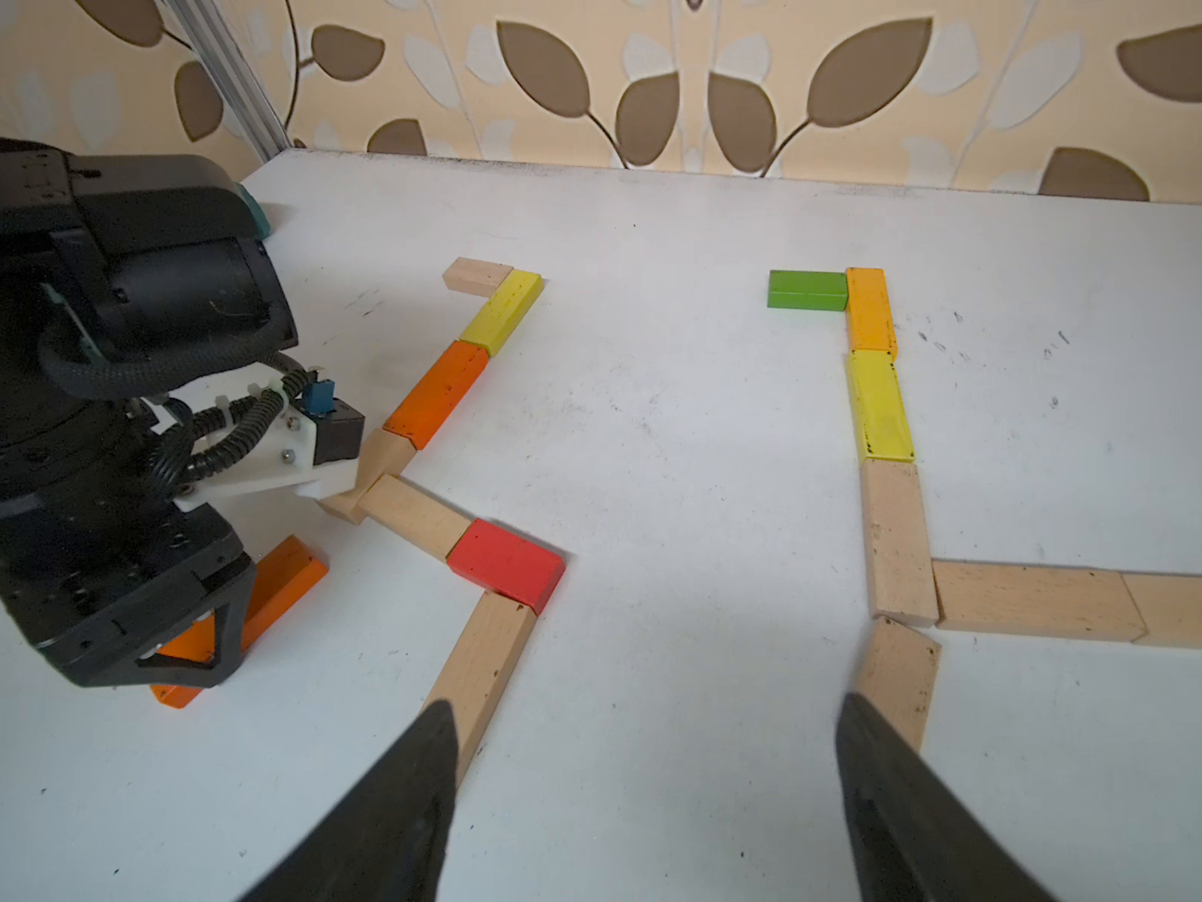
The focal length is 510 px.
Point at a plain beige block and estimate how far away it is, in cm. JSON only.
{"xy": [1015, 599], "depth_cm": 26.0}
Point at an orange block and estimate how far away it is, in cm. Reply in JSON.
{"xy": [439, 392], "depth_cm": 38.1}
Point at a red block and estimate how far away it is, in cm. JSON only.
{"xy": [494, 558], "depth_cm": 29.3}
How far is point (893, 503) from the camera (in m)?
0.297
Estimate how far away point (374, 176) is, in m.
0.650
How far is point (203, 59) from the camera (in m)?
0.624
